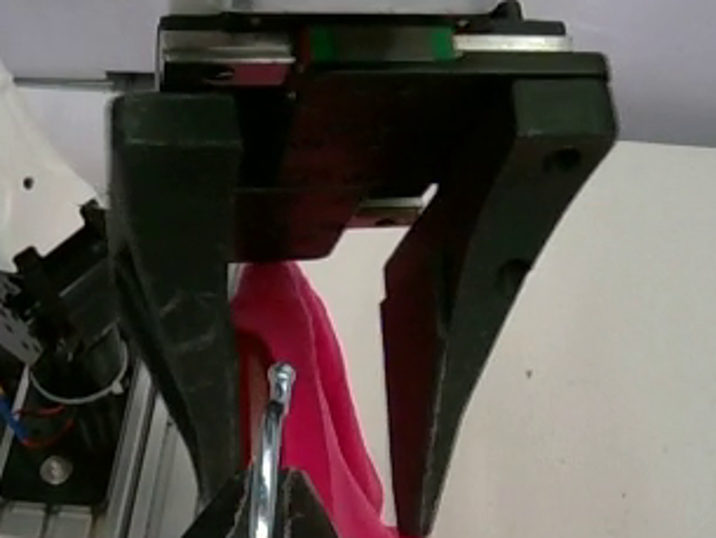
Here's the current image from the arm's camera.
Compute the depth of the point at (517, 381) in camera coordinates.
64.2 centimeters from the camera.
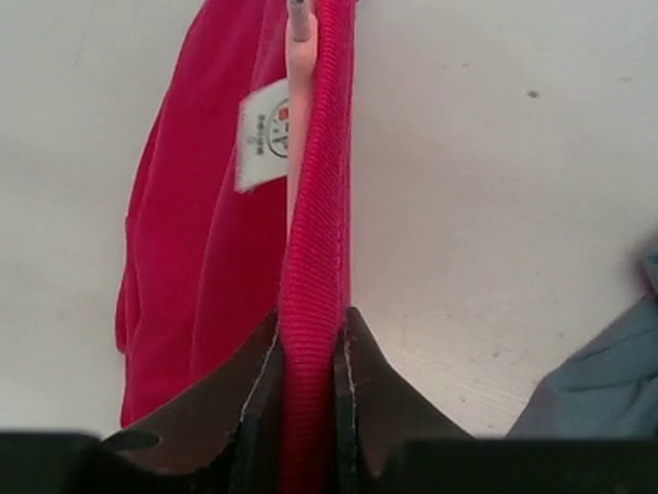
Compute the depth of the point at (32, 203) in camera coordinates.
47.9 centimeters from the camera.
